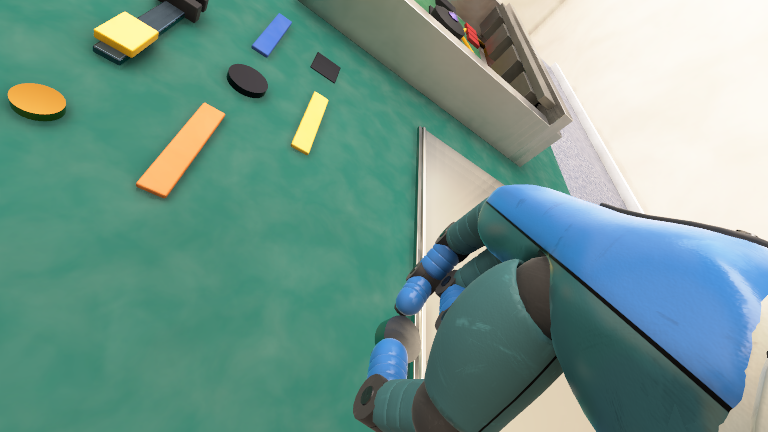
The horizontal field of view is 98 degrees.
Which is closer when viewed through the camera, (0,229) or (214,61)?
(0,229)

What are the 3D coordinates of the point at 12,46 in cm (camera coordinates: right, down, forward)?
(-31.2, -14.2, 28.0)

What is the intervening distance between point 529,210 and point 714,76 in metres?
1.958

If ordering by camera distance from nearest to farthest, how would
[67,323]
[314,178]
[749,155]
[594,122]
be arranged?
[67,323] < [314,178] < [749,155] < [594,122]

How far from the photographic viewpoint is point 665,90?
1555mm

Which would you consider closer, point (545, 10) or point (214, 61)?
point (214, 61)

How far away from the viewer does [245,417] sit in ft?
0.798

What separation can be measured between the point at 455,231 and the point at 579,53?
258.5 centimetres

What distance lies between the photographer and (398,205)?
479 mm

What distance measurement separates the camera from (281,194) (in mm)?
366

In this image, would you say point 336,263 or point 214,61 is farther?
point 214,61

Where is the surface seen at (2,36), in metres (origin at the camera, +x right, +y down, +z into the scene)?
(-0.319, -0.150, 0.280)

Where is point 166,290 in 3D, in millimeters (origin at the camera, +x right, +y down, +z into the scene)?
(-166, 57, 255)

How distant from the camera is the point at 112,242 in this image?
25.0cm

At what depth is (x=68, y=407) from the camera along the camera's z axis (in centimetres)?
19.5

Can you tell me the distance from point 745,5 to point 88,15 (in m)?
2.246

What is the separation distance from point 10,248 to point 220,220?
0.429 feet

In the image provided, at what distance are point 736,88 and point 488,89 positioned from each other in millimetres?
1325

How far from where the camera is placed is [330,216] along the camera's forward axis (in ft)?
1.286

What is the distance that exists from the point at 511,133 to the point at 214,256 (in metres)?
0.708

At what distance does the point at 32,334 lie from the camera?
0.202 meters

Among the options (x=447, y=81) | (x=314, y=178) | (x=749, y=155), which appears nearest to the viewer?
(x=314, y=178)

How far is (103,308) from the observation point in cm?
22.8
